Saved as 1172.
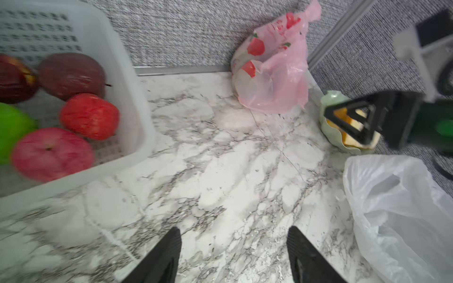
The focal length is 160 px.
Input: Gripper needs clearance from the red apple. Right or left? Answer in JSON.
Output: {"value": "right"}
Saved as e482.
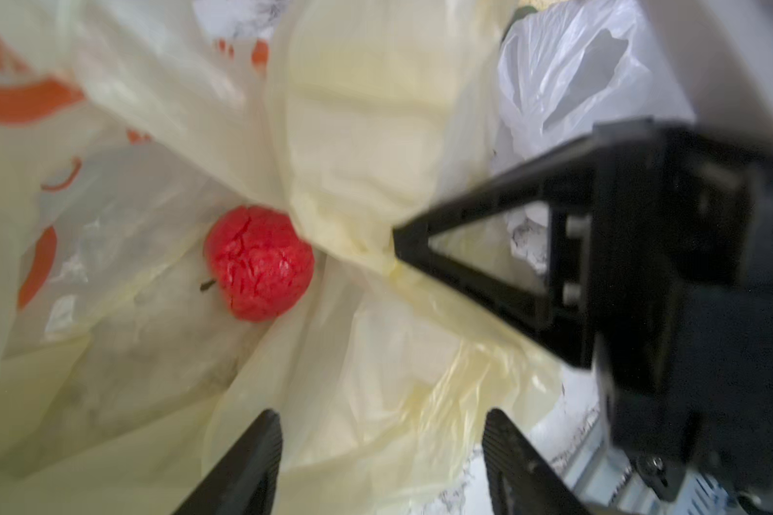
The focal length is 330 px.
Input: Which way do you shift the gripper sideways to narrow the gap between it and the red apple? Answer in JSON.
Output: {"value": "left"}
